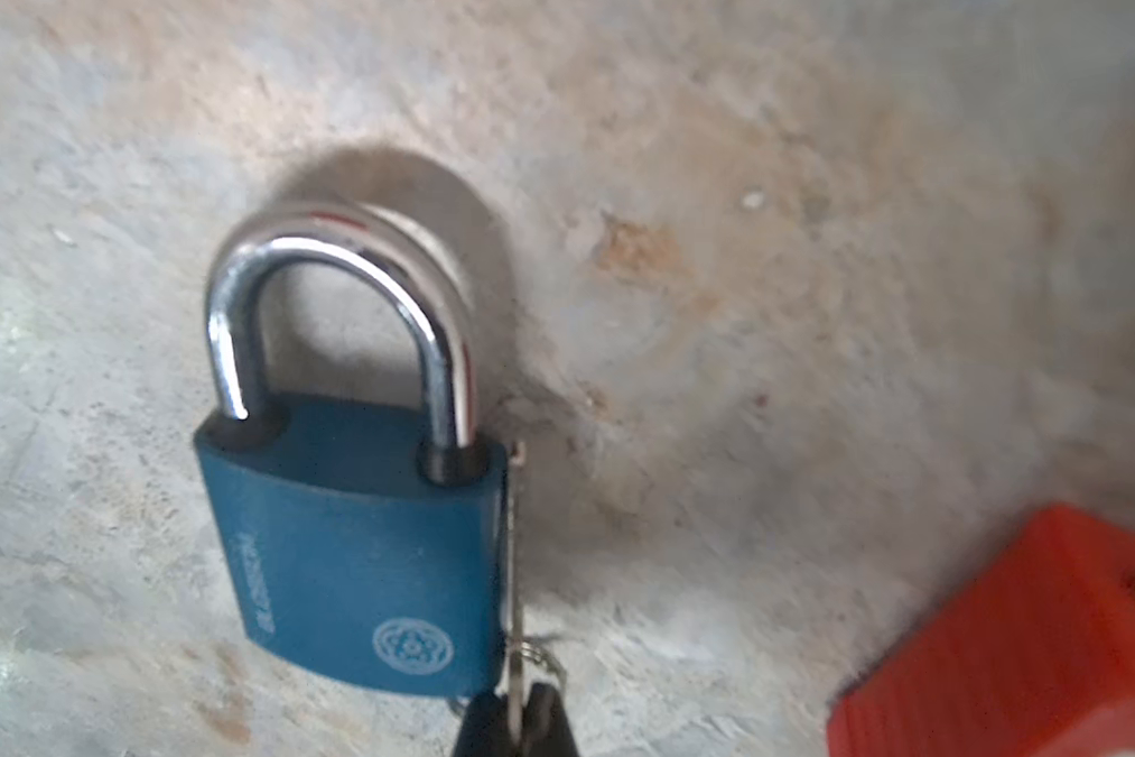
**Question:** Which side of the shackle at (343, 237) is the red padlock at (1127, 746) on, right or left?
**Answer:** Right

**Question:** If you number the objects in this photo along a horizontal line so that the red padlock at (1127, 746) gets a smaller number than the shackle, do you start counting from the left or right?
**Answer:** Right

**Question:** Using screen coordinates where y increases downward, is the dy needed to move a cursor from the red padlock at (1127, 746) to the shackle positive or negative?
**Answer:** Negative

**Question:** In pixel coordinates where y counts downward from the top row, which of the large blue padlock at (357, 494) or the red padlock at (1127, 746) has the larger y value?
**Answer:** The red padlock

